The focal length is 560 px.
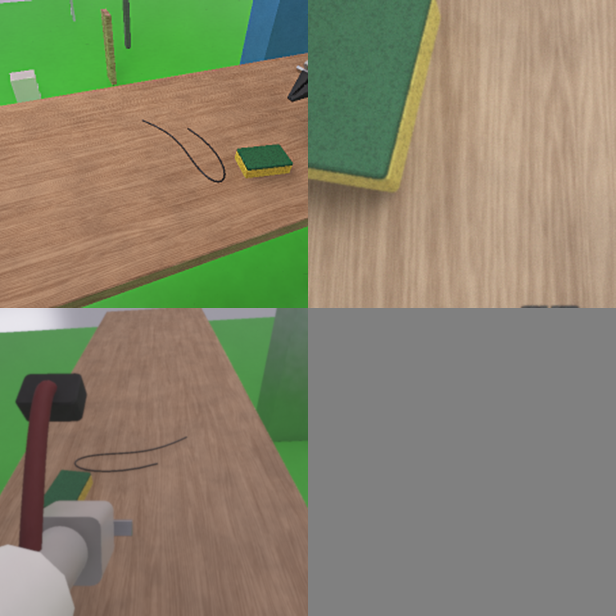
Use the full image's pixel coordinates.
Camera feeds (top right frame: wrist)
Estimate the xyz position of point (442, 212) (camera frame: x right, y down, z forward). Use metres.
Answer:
(-0.008, 0.024, 0.236)

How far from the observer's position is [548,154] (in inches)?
9.37

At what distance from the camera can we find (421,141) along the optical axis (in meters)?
0.246

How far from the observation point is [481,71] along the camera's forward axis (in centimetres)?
25.4

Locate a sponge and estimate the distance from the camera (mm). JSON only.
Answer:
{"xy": [346, 79], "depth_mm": 230}

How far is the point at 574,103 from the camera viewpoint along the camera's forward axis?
24.4cm

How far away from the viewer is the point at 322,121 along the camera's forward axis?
0.225m

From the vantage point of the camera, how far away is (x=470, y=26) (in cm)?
26.1

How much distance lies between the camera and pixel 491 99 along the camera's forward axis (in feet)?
0.816

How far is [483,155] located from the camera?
0.241 m

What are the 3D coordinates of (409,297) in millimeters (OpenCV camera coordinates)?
(-21, 57, 226)
